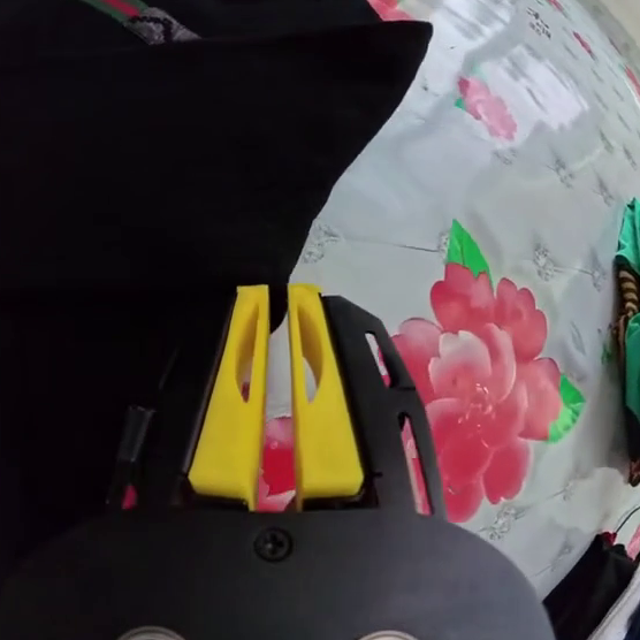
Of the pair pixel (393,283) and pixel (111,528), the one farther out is pixel (393,283).
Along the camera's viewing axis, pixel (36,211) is 14.3 cm out.
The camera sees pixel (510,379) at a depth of 26.2 cm.
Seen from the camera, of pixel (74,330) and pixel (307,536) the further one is pixel (74,330).
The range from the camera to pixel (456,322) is 24.5 cm.
